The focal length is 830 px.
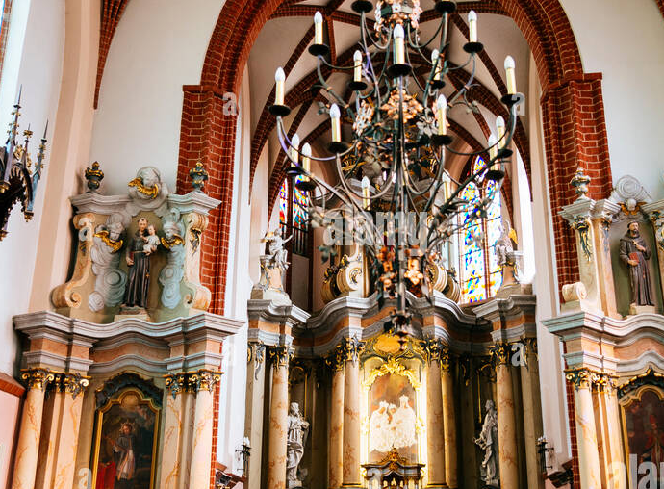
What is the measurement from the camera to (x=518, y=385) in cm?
1593

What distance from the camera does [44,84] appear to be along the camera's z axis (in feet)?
38.2

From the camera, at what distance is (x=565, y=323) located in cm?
1031

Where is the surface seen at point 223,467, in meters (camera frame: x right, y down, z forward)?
(-1.66, 3.44, 12.78)

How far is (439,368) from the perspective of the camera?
16685mm

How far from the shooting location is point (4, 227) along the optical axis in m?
8.59

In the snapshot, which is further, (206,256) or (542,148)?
(542,148)

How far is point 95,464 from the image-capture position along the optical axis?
34.5ft

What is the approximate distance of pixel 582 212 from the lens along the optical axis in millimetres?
11101

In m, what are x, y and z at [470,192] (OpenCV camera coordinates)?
(2.62, -0.99, 15.62)

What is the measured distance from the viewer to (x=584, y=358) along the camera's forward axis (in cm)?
1019

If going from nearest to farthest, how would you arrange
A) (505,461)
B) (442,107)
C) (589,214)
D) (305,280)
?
(442,107), (589,214), (505,461), (305,280)

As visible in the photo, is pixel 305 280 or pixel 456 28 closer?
pixel 456 28

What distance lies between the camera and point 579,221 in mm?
11106

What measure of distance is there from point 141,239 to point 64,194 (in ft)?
3.99

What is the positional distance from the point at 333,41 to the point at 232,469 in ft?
29.3

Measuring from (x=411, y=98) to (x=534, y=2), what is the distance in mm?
6570

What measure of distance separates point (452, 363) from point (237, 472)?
16.9ft

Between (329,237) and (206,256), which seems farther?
(206,256)

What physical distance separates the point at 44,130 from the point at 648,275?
819 cm

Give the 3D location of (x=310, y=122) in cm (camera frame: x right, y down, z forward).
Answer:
(-50, -291, 2007)

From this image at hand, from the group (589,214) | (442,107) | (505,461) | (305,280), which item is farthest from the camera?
(305,280)

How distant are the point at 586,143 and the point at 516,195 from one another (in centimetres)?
703
